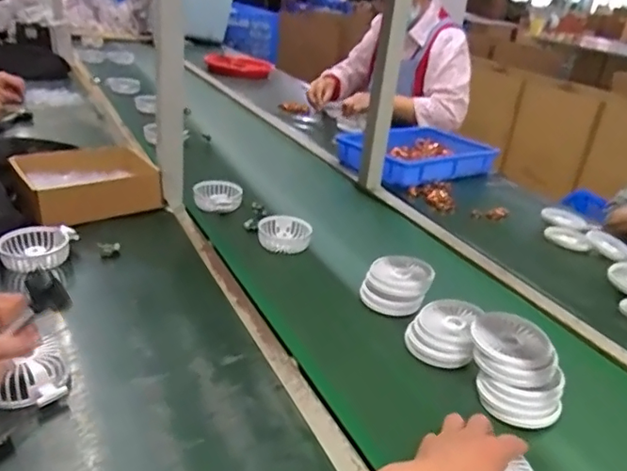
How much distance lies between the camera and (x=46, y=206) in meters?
0.89

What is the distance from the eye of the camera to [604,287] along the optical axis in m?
0.92

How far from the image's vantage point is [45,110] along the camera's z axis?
1519 mm

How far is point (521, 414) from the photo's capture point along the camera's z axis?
0.60 m

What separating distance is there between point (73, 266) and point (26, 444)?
0.33 m

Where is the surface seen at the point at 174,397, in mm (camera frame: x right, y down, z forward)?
(-147, 172, 586)

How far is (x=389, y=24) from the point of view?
1.04 metres

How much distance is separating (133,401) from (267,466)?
167mm

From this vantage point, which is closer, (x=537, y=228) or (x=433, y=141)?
(x=537, y=228)

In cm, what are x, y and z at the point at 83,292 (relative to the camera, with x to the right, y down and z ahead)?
(-31.9, 7.9, 77.3)

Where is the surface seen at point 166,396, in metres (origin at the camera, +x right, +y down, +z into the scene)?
(-0.156, 0.170, 0.589)

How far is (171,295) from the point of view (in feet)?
2.57

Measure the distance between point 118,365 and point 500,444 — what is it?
0.42 m

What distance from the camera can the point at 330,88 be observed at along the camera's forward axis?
1.69m

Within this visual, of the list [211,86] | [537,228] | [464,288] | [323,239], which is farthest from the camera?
[211,86]

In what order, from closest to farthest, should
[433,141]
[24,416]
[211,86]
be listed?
[24,416] → [433,141] → [211,86]

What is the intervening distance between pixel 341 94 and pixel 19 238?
3.988 feet

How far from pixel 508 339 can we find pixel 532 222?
55.6 centimetres

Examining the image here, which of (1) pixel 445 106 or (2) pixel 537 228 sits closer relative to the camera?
(2) pixel 537 228

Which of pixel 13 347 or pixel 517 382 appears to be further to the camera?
pixel 517 382

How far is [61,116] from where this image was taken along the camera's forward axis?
1.49m

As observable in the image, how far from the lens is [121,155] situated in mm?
1061

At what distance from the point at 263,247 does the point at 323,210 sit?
0.40m
